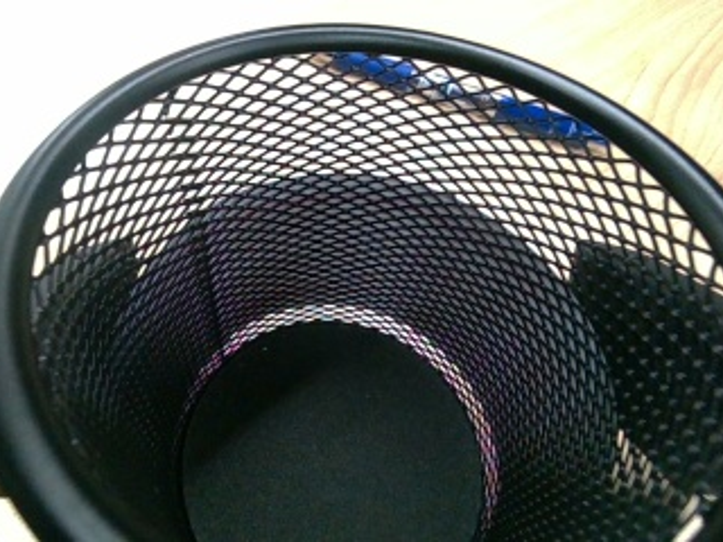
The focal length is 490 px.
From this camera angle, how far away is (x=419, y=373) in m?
0.17

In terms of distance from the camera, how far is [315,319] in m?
0.17

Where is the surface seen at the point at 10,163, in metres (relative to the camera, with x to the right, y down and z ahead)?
(-0.140, -0.043, 0.183)

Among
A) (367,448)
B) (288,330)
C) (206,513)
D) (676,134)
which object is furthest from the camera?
(676,134)

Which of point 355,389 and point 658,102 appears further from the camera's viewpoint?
point 658,102

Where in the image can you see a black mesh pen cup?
(373, 281)

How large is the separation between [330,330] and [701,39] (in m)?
0.29

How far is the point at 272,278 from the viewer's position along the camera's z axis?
0.16 metres

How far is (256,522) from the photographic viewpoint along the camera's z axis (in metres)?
0.13

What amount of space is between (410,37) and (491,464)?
122 millimetres

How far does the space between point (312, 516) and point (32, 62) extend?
0.771 ft

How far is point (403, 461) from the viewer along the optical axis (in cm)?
14.8

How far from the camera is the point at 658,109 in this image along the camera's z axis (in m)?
0.26

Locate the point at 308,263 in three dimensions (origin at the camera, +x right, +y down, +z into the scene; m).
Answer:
(-0.018, -0.003, 0.163)

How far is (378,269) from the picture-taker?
16.7 centimetres

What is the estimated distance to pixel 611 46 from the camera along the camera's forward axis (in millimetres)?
286

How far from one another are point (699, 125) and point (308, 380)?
23.3 cm

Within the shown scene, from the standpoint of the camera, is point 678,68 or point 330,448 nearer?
point 330,448
